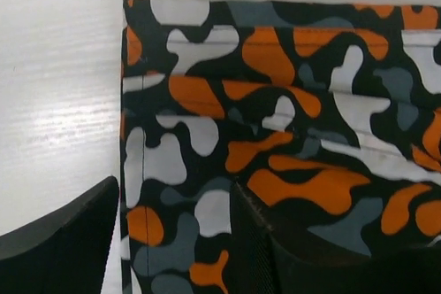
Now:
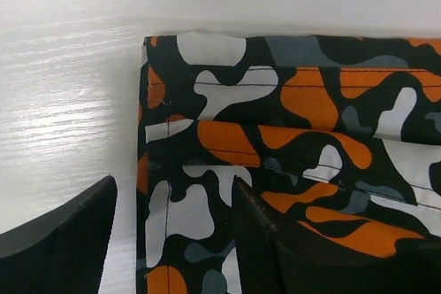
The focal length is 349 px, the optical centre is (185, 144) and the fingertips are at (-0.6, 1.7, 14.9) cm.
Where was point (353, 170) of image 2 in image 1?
[304, 118]
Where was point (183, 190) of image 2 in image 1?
[157, 138]
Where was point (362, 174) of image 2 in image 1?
[313, 122]
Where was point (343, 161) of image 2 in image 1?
[296, 110]
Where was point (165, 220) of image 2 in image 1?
[142, 165]
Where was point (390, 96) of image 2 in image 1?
[339, 53]
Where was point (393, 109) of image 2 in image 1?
[343, 66]
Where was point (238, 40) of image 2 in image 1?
[203, 2]
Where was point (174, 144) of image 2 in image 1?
[148, 96]
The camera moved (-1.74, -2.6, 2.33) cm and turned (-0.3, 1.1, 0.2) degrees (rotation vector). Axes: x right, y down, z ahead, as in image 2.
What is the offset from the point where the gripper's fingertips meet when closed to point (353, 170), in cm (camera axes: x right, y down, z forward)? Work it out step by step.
Same point in image 1: (304, 118)
Lens distortion: small
Without the rotation = (304, 118) rotated by (0.3, -1.1, -0.2) degrees = (297, 116)
Shift in x = 297 - 353 = -56 px
Pixels from centre = 297 - 185 = 112 px
Depth = (focal length · move right - pixels from centre · move ahead) / shift = (349 · (-1.74) - 112 · 2.33) / (-56) = (-607.26 - 260.96) / (-56) = -868.22 / (-56) = 15.5 cm
Right of the camera = (x - centre x) · depth / focal length = (353 - 185) · 15.5 / 349 = 7.5 cm
Down from the camera = (y - centre y) · depth / focal length = (170 - 144) · 15.5 / 349 = 1.2 cm
From the fingertips = (right, down, depth) - fingertips = (7.5, 1.2, 15.5) - (-0.6, 1.7, 14.9) = (8.1, -0.5, 0.6) cm
Between the fingers? no
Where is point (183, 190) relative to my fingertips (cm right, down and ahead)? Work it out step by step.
Same point in image 1: (157, 138)
Lens distortion: small
Without the rotation = (157, 138) rotated by (0.3, -1.1, -0.2) degrees = (150, 136)
Shift in y = 136 - 190 = -54 px
Pixels from centre = 136 - 144 = -8 px
Depth = (focal length · move down - pixels from centre · move ahead) / shift = (349 · (-2.6) - (-8) · 2.33) / (-54) = (-907.4 - (-18.64)) / (-54) = -888.76 / (-54) = 16.5 cm
Right of the camera = (x - centre x) · depth / focal length = (183 - 185) · 16.5 / 349 = -0.1 cm
Down from the camera = (y - centre y) · depth / focal length = (190 - 144) · 16.5 / 349 = 2.2 cm
From the fingertips = (right, down, depth) - fingertips = (-0.1, 2.2, 16.5) - (-0.6, 1.7, 14.9) = (0.5, 0.5, 1.6) cm
Between the fingers? maybe
